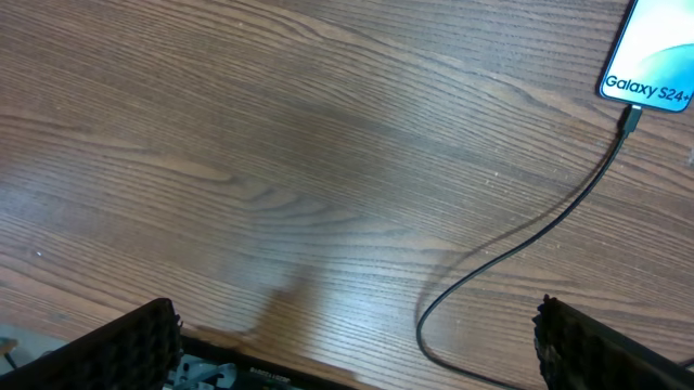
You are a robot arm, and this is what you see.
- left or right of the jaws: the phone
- Right.
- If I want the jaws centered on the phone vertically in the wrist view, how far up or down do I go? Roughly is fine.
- 4cm up.
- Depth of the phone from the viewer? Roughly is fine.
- About 30cm.
